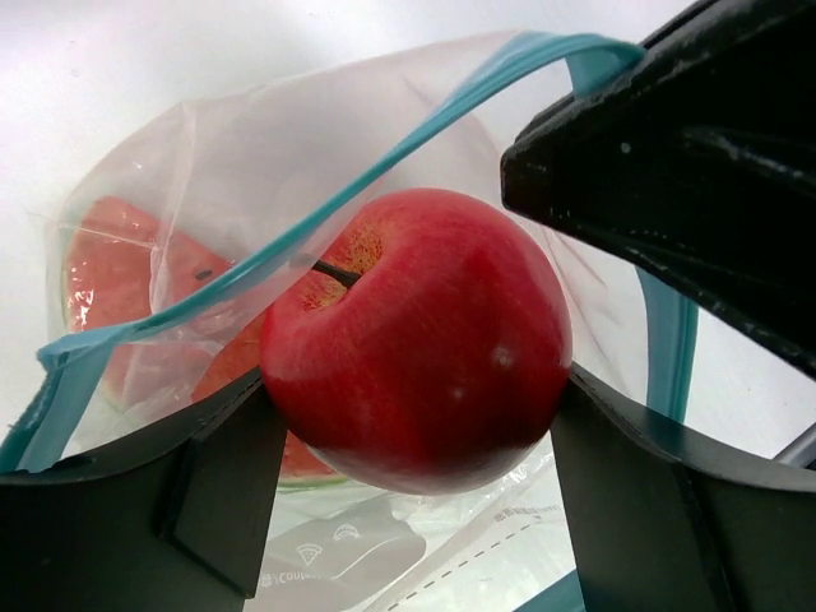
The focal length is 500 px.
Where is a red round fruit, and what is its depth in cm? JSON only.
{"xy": [421, 376], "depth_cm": 9.7}
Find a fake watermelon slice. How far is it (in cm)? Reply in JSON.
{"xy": [109, 267], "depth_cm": 18.0}
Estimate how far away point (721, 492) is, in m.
0.060
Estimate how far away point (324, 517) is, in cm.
20.1
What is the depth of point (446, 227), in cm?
10.6
